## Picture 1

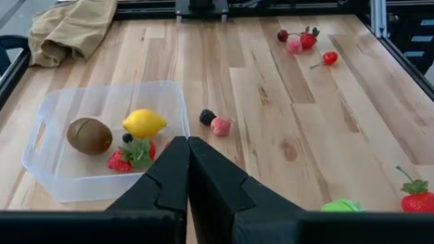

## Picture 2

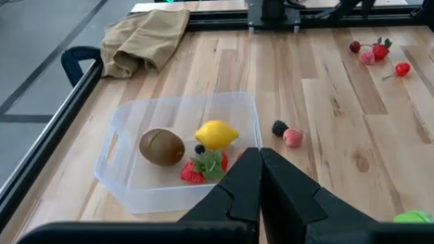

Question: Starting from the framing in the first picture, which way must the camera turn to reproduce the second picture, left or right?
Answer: left

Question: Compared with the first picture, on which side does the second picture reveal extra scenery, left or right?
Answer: left

